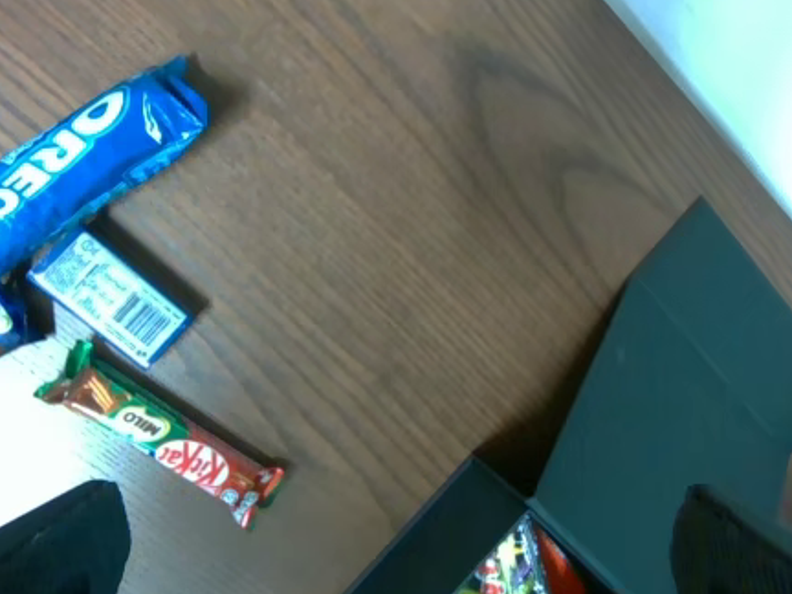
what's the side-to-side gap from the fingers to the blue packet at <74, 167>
Left by 15.5 cm.
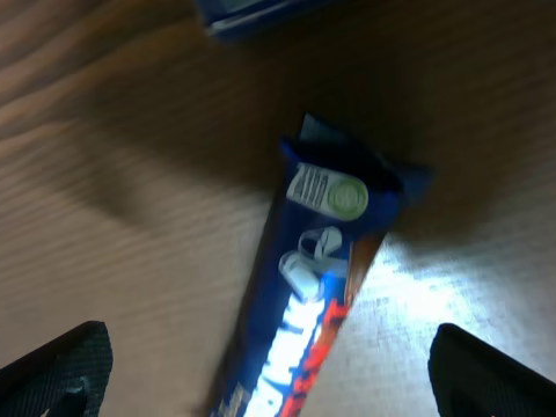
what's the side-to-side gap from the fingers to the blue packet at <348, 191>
Right by 2.0 cm.
